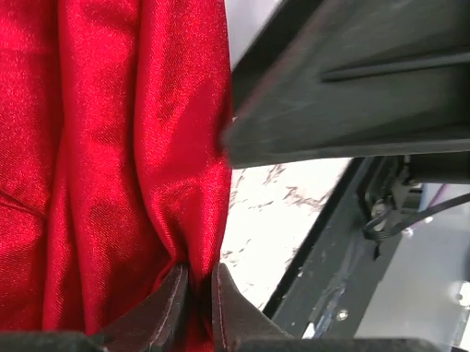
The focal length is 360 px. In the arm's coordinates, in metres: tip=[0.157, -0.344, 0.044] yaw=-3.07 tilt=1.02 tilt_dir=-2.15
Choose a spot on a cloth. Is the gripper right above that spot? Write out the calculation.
Cloth: pixel (74, 170)
Going straight down, the gripper lands at: (148, 256)
Offset right in the image ~ -0.039 m
Offset up in the image ~ 0.041 m
Image right, in the arm's axes = (cos(yaw), sin(yaw)) = (cos(-3.07), sin(-3.07)) = (-0.997, -0.072)
Image up, in the arm's axes = (-sin(yaw), cos(yaw)) = (0.072, -0.997)
Move = offset right * image right + offset up * image up = -0.039 * (-0.997, -0.072) + 0.041 * (0.072, -0.997) = (0.042, -0.038) m
New position = tip + move = (0.157, -0.344) + (0.042, -0.038) = (0.199, -0.382) m
Length of the move = sqrt(0.042**2 + (-0.038)**2) = 0.057 m
Lined up (within 0.02 m)? 0.057 >= 0.02, so no
